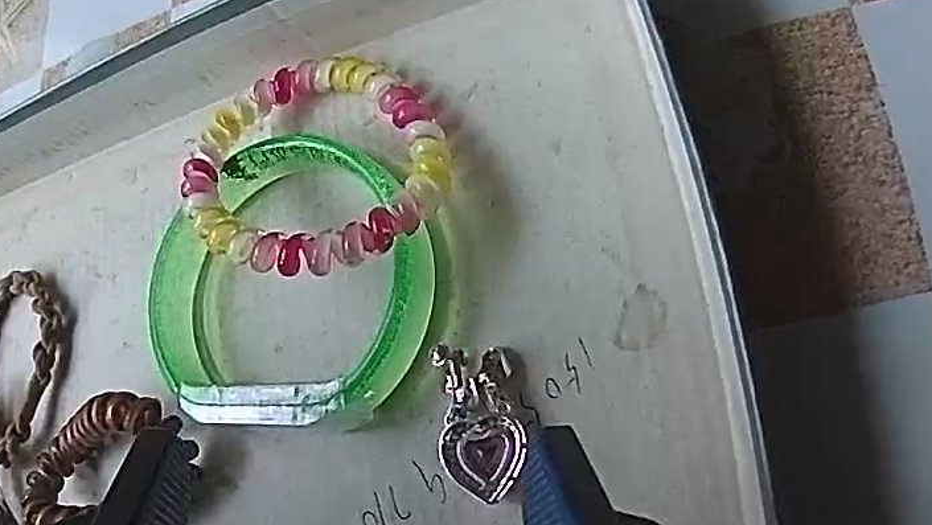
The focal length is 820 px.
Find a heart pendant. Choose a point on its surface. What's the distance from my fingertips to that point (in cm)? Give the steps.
Where the fingertips would meet: pixel (358, 469), depth: about 12.9 cm
Heart pendant: pixel (483, 456), depth: about 16.5 cm
Forward = object depth - fingertip depth = 16.5 - 12.9 = 3.6 cm
Right of the fingertips: about 2.6 cm
Down from the fingertips: about 0.8 cm
Distance = sqrt(forward^2 + right^2 + down^2) = sqrt(3.6^2 + 2.6^2 + 0.8^2) = 4.5 cm
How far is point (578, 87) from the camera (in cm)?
18.0
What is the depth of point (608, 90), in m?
0.177
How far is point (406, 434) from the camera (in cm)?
17.8
